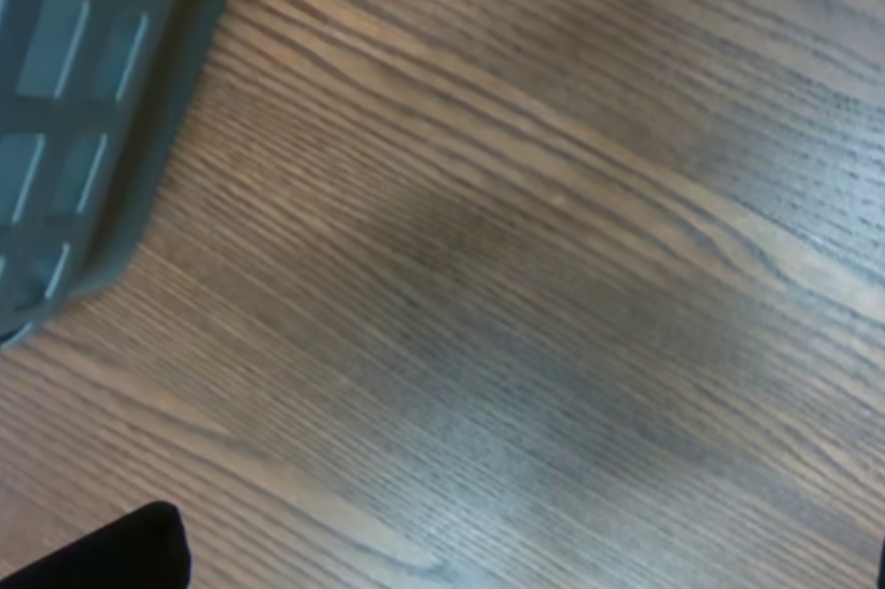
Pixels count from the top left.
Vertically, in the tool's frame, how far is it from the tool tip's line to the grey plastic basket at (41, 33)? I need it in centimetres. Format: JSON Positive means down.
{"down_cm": -6}
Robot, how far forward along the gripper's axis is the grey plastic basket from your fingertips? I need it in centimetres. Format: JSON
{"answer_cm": 10}
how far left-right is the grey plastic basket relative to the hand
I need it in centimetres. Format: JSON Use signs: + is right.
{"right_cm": -12}
